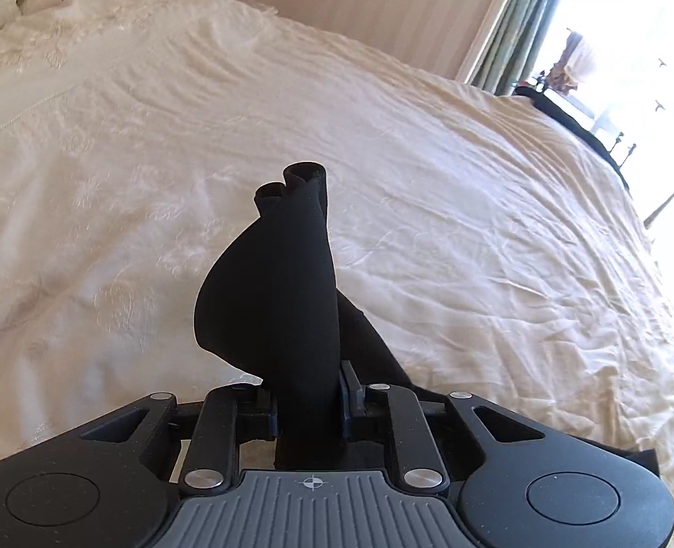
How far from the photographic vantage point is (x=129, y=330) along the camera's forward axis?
0.239 m

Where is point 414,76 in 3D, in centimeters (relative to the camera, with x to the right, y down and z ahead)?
(24.1, -58.7, 97.0)

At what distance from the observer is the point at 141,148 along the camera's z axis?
377 millimetres

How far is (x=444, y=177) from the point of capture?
578mm

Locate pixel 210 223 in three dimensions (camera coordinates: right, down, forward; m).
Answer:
(-0.120, -0.048, 0.332)

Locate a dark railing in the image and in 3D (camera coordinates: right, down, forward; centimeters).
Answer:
[574,120], at (88.3, -56.1, 105.9)

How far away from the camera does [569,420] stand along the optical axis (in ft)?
1.077

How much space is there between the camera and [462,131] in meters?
0.807

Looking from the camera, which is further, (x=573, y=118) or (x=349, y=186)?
(x=573, y=118)

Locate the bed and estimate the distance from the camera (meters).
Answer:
[166,150], 0.389 meters

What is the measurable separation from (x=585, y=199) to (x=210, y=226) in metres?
0.999

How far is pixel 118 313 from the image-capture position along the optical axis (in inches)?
9.54

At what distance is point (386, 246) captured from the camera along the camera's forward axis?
396 mm

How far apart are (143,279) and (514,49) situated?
2325 mm

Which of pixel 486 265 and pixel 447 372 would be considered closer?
pixel 447 372

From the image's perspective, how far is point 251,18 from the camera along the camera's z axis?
34.29 inches

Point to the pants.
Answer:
(276,291)

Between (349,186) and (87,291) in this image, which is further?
(349,186)

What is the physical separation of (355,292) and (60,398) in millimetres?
260

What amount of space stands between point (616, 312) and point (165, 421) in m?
0.705
